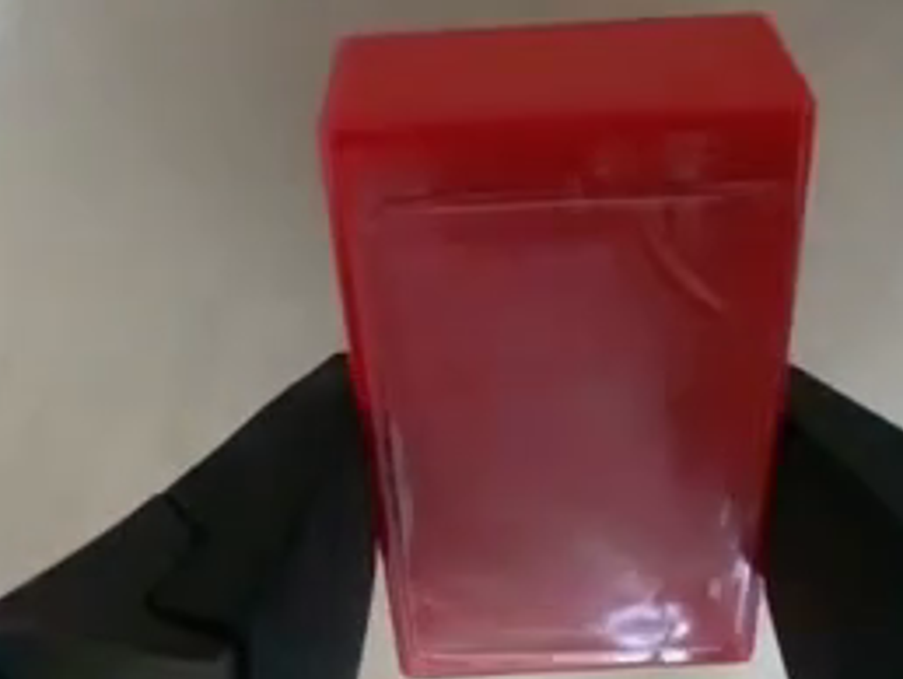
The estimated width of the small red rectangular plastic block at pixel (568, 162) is 34 millimeters.
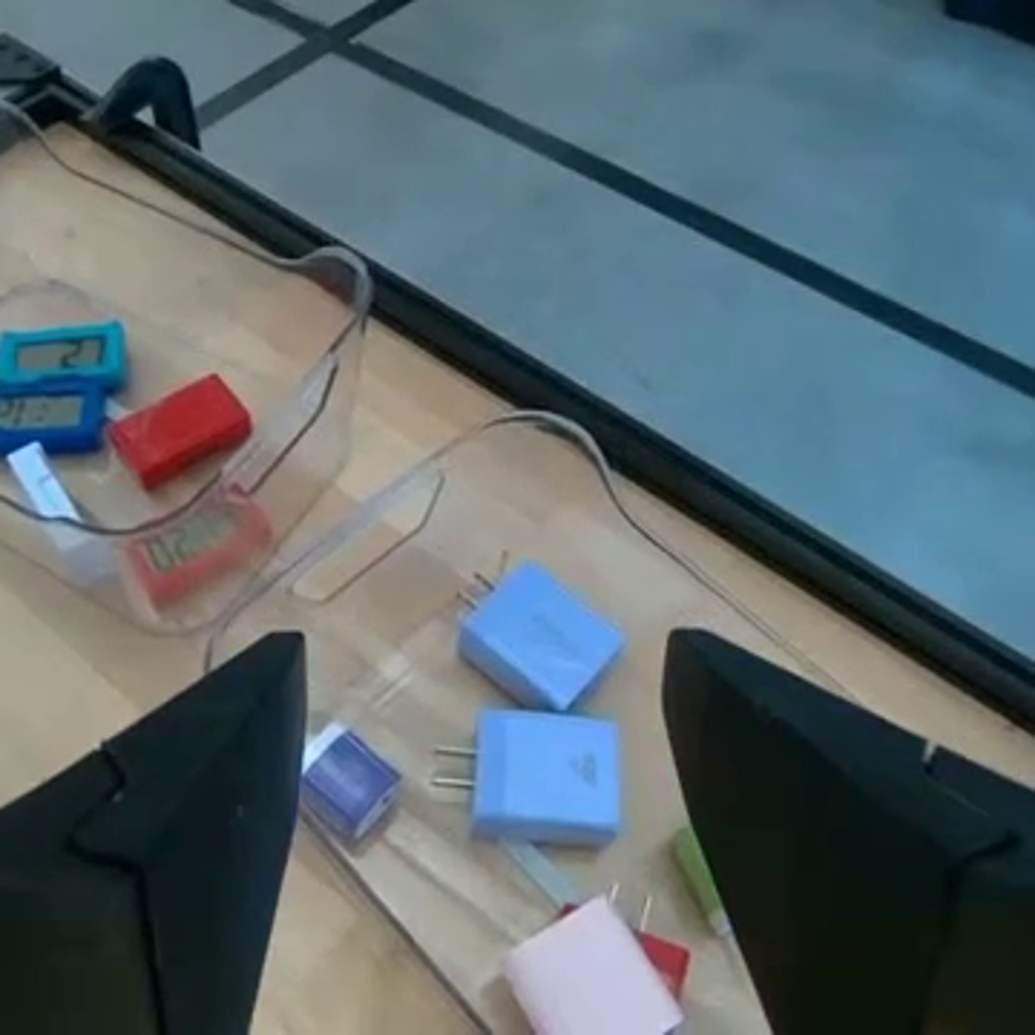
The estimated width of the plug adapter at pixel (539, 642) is 58 millimeters.
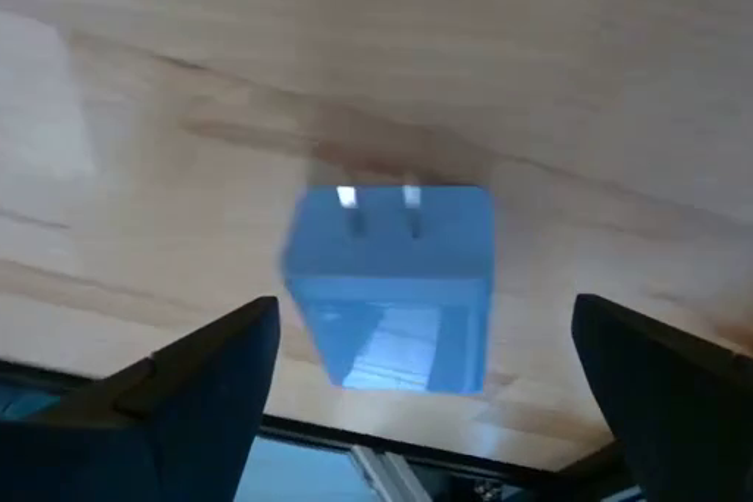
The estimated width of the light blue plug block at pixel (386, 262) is 44 millimeters.
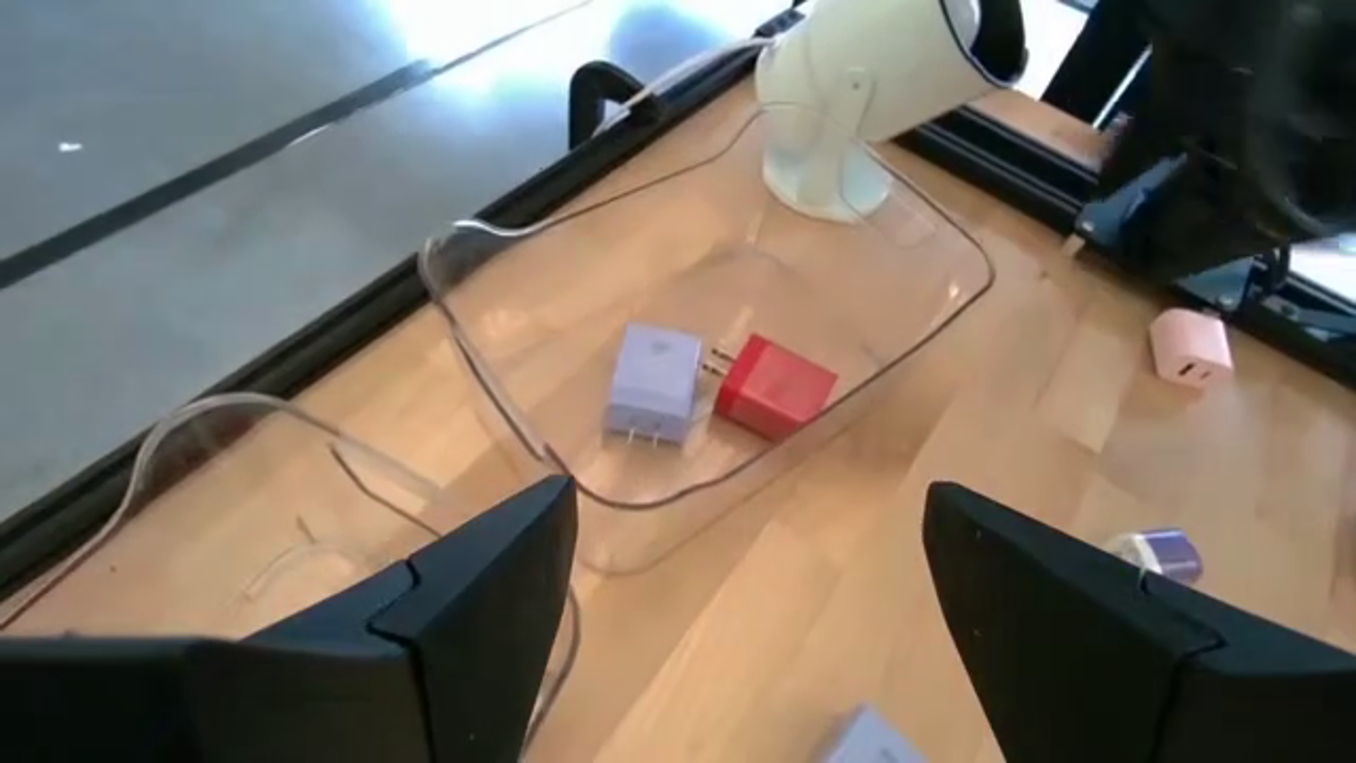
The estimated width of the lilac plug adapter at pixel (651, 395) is 45 millimeters.
